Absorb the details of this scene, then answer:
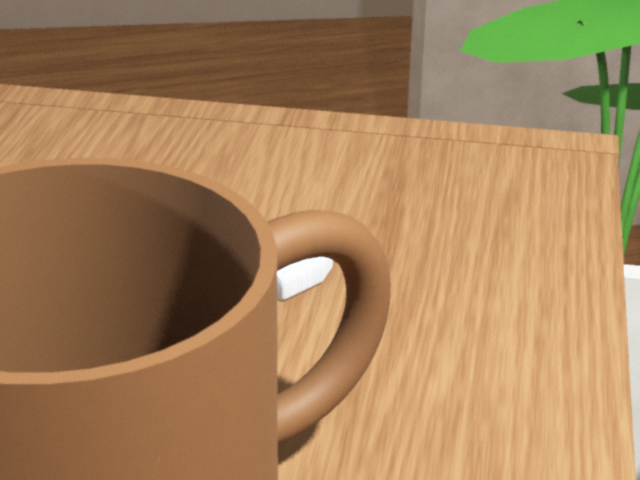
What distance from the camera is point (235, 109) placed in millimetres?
473

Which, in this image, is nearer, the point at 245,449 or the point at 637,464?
the point at 245,449

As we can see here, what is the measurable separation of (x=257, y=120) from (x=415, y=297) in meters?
0.119

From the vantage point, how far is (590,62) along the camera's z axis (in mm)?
2486

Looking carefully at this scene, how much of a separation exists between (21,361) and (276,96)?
295.2cm

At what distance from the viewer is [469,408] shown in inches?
13.01

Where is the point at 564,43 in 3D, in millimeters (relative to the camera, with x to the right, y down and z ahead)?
(101, -81, 559)

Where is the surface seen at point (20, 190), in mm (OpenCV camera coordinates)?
(-60, -10, 273)

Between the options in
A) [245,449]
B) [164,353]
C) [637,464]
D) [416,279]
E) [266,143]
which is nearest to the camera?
[164,353]

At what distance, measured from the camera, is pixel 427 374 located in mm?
342

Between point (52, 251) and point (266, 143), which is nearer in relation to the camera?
point (52, 251)

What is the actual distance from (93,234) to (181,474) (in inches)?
2.78

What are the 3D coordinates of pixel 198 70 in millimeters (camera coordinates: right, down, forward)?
(-300, -419, 3345)

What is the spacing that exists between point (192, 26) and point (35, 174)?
3377 millimetres

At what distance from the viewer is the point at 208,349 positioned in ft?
0.727

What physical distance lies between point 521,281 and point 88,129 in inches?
6.45

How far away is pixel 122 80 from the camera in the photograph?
3287mm

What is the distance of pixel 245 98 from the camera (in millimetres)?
3209

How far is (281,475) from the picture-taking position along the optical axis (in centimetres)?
30.8

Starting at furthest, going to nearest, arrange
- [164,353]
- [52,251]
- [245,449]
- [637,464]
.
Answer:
1. [637,464]
2. [52,251]
3. [245,449]
4. [164,353]

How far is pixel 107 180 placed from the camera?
27.6cm

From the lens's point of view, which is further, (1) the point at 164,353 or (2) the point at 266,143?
(2) the point at 266,143

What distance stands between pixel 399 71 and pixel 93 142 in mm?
2945
